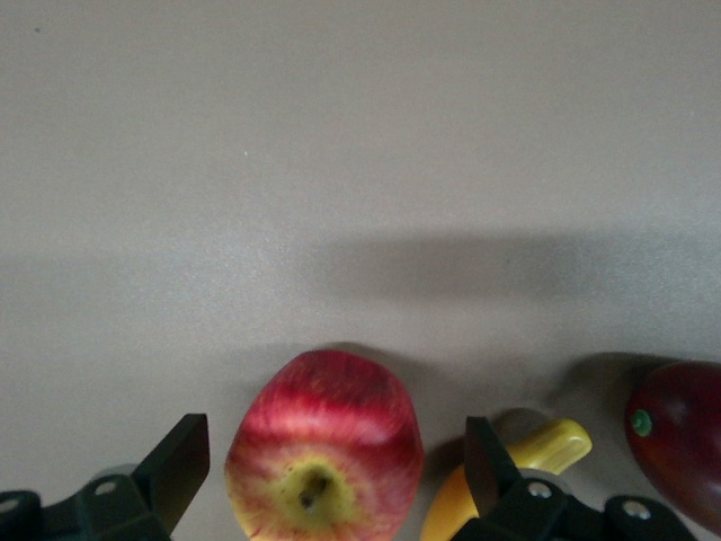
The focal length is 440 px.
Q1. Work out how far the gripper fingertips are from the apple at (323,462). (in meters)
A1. About 0.022 m

